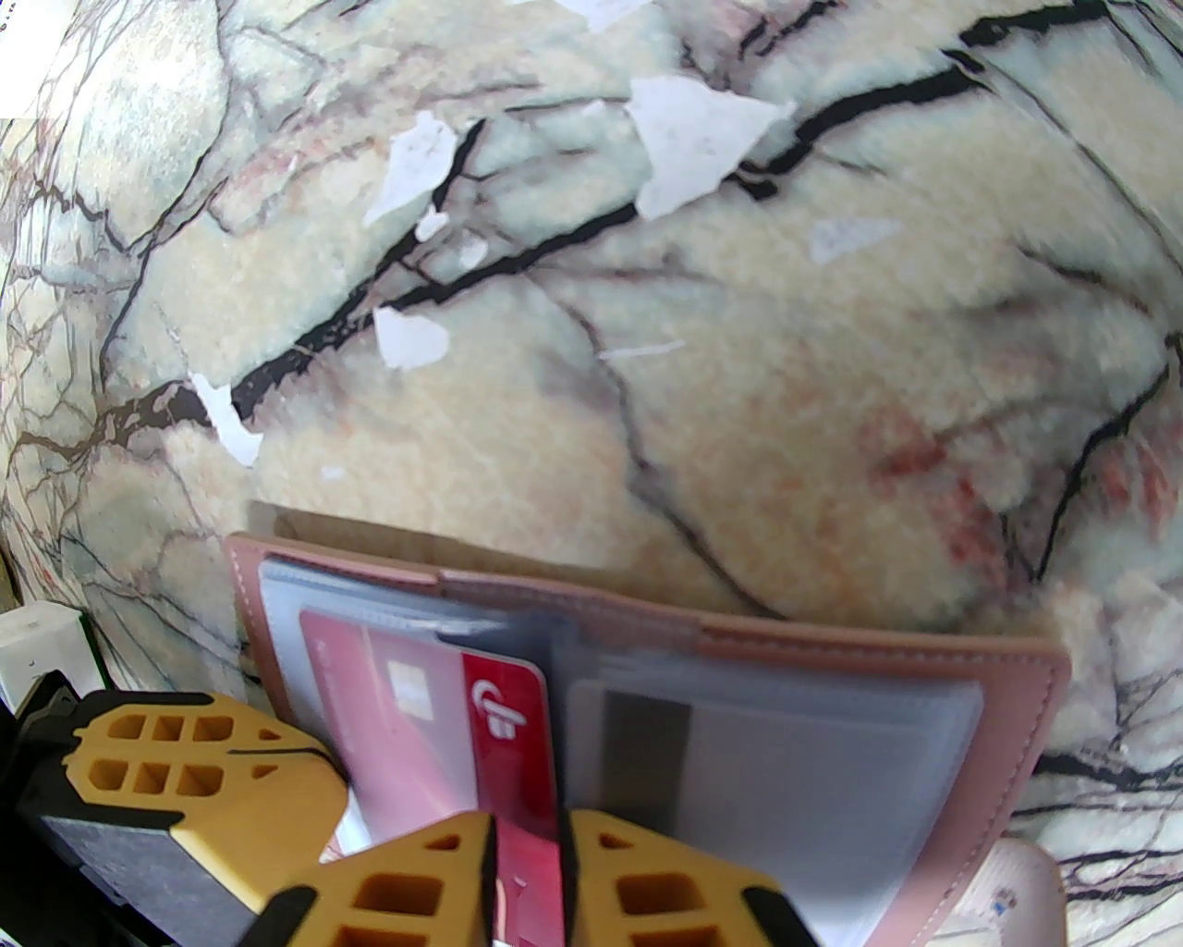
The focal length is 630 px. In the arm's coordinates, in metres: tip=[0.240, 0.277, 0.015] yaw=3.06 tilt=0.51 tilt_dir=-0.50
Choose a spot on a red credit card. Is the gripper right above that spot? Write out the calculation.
Red credit card: at (416, 712)
Going straight down, the gripper lands at: (555, 778)
Gap right in the image ≈ -0.027 m
Gap up in the image ≈ 0.004 m
Image right, in the arm's axes = (cos(yaw), sin(yaw)) = (cos(3.06), sin(3.06)) = (-0.997, 0.082)
Image up, in the arm's axes = (-sin(yaw), cos(yaw)) = (-0.082, -0.997)
Move = gap right × image right + gap up × image up = -0.027 × (-0.997, 0.082) + 0.004 × (-0.082, -0.997) = (0.027, -0.006) m
New position = tip + move = (0.240, 0.277) + (0.027, -0.006) = (0.267, 0.271) m
Length of the move = √(0.027² + (-0.006)²) = 0.028 m
Lined up (within 0.02 m)? 0.028 ≥ 0.02, so no
